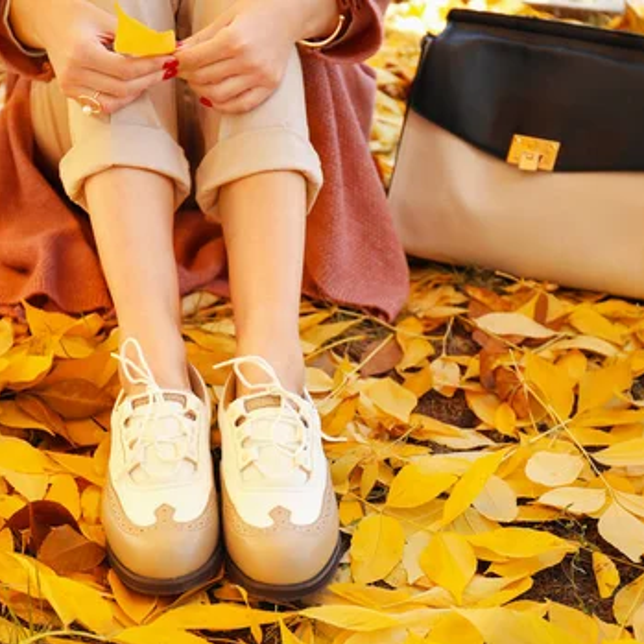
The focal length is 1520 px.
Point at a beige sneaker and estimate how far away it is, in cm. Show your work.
Position in the image: (161, 484)
Opposite edges: (137, 342), (166, 593)
Size in the image = √((166 − 137)² + (593 − 342)²) = 253 px
Real size ≈ 21.3 cm
Distance = focal length × real size / size in the image = 1520 × 21.3 / 253 = 128.0 cm
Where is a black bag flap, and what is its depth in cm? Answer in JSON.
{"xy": [565, 89], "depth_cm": 162.0}
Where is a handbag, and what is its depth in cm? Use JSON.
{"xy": [567, 154], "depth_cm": 163.0}
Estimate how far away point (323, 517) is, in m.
1.28
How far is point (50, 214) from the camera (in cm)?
163.8
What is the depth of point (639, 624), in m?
1.25
